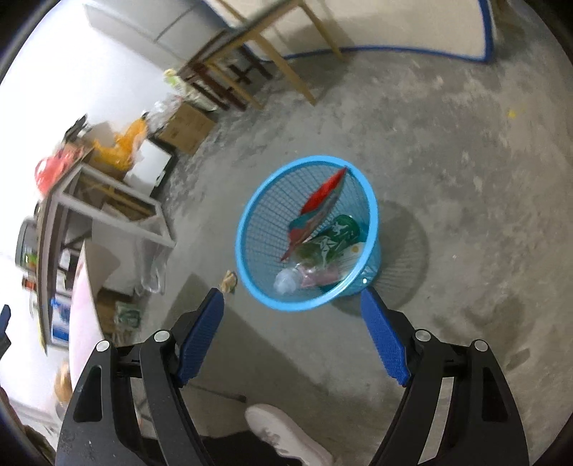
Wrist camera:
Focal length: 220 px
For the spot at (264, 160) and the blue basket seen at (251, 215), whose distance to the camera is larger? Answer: The spot at (264, 160)
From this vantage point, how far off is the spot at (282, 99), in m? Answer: 0.902 m
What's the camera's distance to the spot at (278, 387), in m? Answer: 0.469 m
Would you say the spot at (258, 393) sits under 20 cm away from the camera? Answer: No
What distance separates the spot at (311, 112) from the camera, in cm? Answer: 74.8 cm
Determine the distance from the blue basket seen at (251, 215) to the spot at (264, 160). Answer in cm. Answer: 46.2 cm
